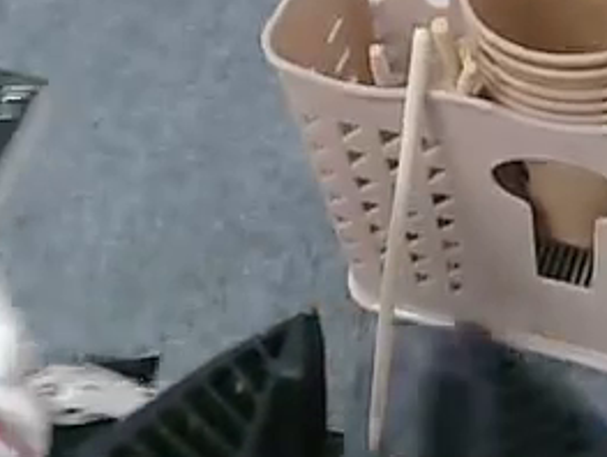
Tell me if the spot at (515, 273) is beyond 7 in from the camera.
Yep.
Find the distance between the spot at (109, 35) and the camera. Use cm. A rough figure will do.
61 cm.
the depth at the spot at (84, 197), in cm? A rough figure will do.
54 cm.
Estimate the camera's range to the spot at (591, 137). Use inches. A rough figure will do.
12 in.
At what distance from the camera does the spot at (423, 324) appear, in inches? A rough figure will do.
18 in.
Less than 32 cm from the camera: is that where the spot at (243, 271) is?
Nope.
